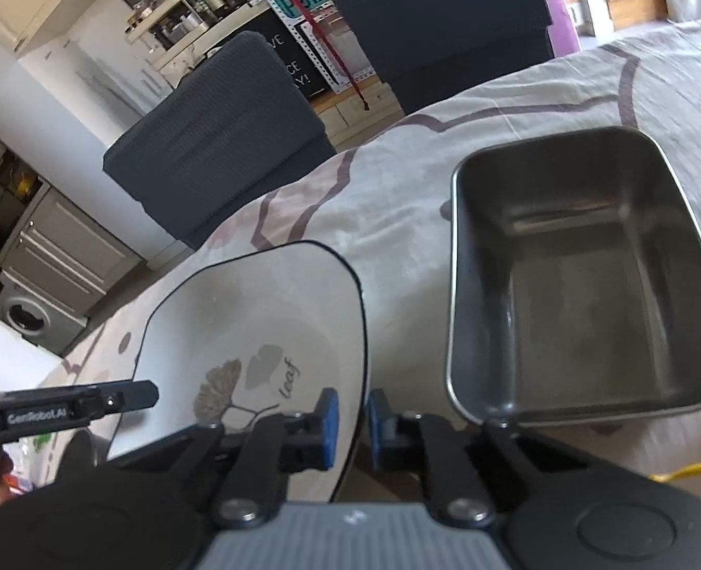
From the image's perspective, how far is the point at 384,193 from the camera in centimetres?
27.2

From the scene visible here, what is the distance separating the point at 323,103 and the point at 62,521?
188.6cm

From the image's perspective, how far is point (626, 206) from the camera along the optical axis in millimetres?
163

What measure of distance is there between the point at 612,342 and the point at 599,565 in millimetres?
137

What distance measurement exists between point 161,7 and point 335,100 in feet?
3.19

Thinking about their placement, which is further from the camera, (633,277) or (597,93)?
(597,93)

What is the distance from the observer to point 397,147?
0.29 m

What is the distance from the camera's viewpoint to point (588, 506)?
1.89 inches

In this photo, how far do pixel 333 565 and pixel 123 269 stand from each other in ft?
8.65

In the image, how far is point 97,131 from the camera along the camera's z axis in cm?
154.0

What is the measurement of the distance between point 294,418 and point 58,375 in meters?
0.54

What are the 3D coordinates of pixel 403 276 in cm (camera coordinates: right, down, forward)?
(3.1, -0.5, 22.3)

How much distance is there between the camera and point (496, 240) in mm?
190

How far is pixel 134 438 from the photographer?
19.6 centimetres

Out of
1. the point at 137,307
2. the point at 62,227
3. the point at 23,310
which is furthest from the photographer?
the point at 23,310

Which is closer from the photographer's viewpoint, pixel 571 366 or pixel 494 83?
pixel 571 366

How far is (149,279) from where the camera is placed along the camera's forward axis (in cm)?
216.2

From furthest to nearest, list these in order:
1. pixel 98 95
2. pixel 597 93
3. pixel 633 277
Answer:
pixel 98 95 > pixel 597 93 > pixel 633 277

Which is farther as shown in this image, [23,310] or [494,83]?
[23,310]

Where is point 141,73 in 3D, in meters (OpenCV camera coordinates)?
(-1.218, -1.259, 1.775)

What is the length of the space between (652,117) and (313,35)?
5.348 ft

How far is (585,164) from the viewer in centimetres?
16.4

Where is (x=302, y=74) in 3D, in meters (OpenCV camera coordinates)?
(-0.225, -0.988, 1.612)
